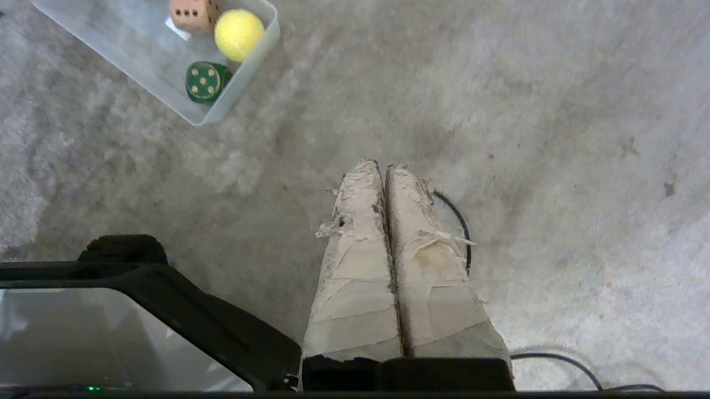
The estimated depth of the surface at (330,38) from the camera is 542 millimetres.
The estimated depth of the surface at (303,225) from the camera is 568 millimetres.
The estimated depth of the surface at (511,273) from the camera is 569 millimetres.
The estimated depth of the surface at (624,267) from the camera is 571 millimetres.
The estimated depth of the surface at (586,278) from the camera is 570 millimetres.
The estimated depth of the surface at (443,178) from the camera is 557 millimetres.
